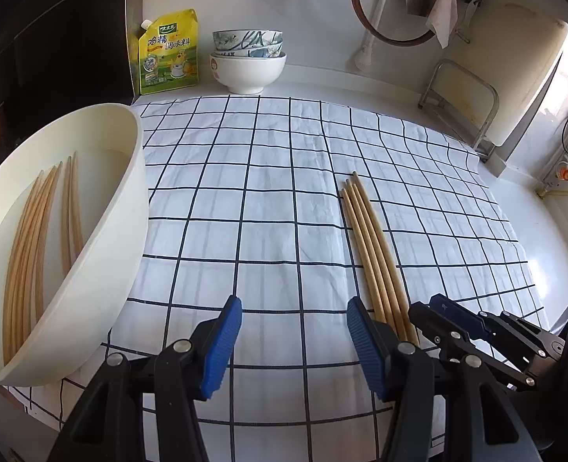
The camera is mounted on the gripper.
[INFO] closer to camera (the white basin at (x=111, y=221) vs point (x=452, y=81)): the white basin at (x=111, y=221)
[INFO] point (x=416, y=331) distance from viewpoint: 15.7 cm
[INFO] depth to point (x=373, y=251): 19.4 cm
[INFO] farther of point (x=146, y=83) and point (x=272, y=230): point (x=146, y=83)
